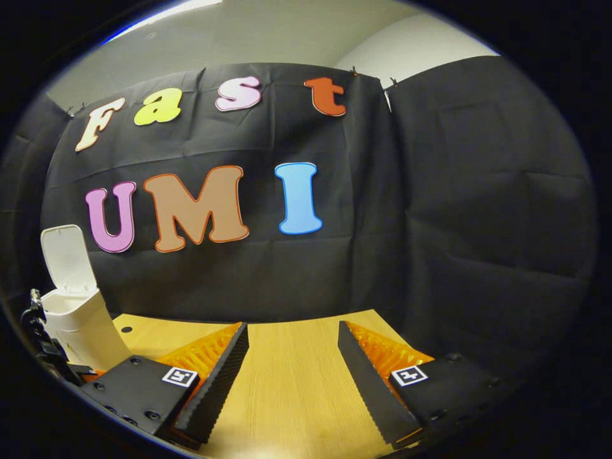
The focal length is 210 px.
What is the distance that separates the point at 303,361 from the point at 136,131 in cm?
115.4

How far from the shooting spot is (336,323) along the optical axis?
687 mm

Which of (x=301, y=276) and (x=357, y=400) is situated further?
(x=301, y=276)

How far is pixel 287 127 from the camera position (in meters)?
0.718

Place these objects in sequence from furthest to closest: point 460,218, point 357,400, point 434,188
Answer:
point 434,188, point 460,218, point 357,400

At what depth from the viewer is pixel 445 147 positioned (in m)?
0.621

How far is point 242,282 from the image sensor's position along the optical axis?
0.700 m

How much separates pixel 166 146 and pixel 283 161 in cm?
47.3

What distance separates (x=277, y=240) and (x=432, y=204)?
2.016ft

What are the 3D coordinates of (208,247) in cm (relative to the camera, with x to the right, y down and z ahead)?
(-33.7, 6.3, 67.4)

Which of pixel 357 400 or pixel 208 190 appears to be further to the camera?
pixel 208 190

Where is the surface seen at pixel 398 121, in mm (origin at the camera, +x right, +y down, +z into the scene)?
(448, -596, 815)

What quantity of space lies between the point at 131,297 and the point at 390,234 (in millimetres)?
1122

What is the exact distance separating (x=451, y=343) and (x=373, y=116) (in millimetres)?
1148

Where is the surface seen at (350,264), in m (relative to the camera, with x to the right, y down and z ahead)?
(0.173, 0.148, 0.773)

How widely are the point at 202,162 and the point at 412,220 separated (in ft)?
2.804

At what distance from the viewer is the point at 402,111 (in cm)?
78.2

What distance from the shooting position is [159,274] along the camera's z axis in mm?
634

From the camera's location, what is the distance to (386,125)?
2.672ft

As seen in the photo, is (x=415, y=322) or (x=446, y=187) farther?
(x=415, y=322)

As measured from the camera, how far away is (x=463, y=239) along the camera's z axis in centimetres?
58.9

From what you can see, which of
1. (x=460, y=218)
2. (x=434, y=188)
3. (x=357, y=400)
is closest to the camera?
(x=357, y=400)

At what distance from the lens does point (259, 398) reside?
1.029 feet
